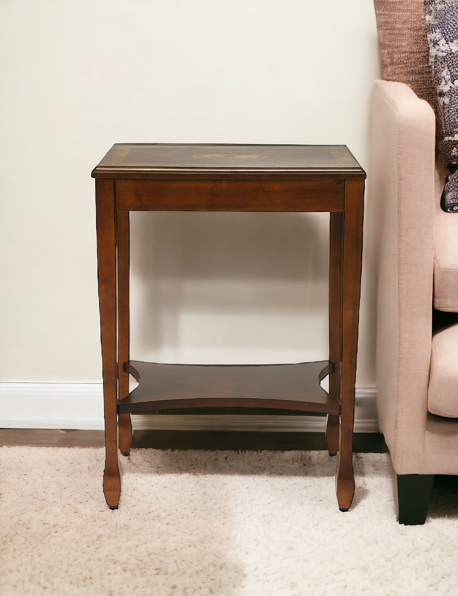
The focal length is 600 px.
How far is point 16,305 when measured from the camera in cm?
156

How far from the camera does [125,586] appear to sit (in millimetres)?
1015

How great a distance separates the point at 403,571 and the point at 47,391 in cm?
99

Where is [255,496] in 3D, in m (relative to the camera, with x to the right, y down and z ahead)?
(0.06, 0.42, 1.27)

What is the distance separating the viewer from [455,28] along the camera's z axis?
1168 mm

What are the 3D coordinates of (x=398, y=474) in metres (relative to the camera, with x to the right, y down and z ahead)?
(0.33, 0.34, 1.14)

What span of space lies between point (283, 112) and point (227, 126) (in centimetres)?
14

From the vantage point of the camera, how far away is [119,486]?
4.04ft

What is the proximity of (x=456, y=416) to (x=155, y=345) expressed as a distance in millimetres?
765

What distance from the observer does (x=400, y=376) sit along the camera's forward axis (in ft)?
3.62

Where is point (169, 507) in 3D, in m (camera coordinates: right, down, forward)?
(-0.12, 0.43, 1.23)

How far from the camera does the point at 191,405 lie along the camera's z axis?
120 centimetres

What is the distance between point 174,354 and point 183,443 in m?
0.23

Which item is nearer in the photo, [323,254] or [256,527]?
[256,527]

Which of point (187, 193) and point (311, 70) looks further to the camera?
point (311, 70)

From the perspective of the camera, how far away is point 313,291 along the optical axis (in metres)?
1.49

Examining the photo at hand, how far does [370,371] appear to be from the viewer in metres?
1.55

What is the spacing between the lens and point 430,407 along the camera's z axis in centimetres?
109

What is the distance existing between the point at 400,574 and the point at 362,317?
2.12 ft

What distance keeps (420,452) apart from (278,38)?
0.96 metres

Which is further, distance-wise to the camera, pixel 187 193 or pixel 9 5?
pixel 9 5
